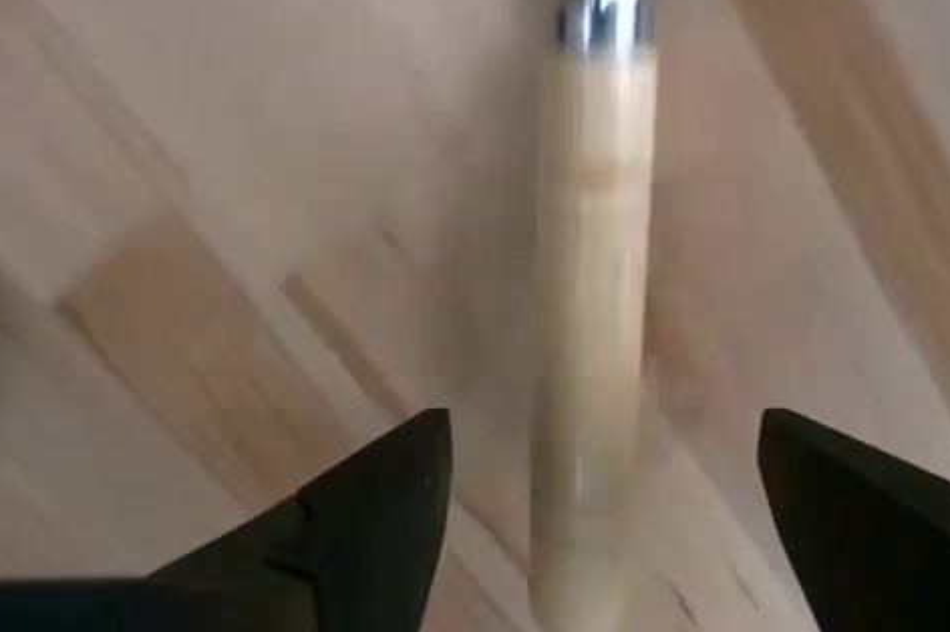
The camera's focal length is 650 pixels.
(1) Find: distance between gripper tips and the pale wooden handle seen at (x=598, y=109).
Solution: About 2.0 in
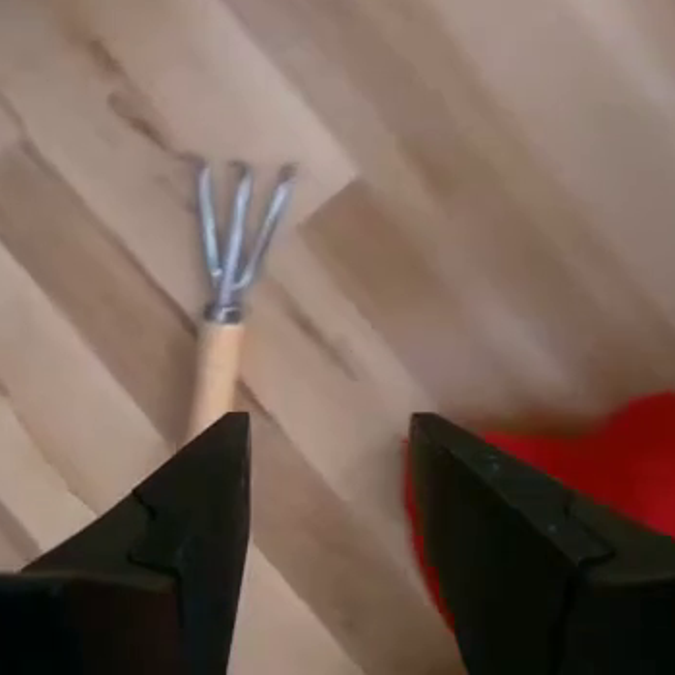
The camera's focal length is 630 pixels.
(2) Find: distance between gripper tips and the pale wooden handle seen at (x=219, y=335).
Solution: About 5.9 in
